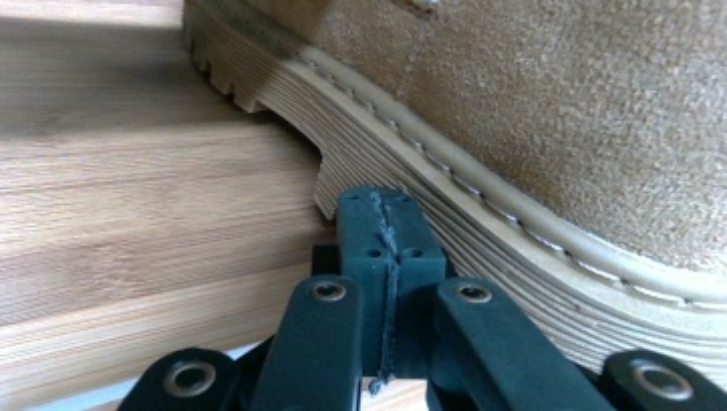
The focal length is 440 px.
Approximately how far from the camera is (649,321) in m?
0.09

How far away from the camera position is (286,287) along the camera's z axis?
123mm

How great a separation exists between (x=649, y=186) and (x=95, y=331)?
0.389 feet

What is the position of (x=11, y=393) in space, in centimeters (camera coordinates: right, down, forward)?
(-7.1, 3.8, 8.3)

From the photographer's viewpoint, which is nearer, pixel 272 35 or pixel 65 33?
pixel 272 35

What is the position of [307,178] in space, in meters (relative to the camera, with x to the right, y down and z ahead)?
(-0.021, -0.010, 0.161)

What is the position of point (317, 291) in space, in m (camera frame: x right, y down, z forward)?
(-0.008, 0.014, 0.073)

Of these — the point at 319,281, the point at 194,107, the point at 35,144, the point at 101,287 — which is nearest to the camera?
the point at 319,281

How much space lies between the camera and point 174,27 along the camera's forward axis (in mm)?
202

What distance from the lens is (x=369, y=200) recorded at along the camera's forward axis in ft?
0.34

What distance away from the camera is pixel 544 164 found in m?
0.09

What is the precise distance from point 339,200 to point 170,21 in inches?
6.23

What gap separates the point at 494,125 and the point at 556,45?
0.062ft

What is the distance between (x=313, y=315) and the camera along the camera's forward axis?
0.07 meters

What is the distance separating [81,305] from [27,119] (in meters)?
0.07

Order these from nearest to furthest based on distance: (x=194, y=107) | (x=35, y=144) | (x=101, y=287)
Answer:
(x=101, y=287) < (x=35, y=144) < (x=194, y=107)

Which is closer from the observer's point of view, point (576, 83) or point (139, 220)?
point (576, 83)

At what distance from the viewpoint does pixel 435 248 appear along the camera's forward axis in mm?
83

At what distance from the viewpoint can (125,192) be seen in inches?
5.07

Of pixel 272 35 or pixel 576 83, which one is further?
pixel 272 35

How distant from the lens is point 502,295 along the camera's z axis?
0.07 m

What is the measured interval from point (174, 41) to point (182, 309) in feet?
0.46

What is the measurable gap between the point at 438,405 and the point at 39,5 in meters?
0.22
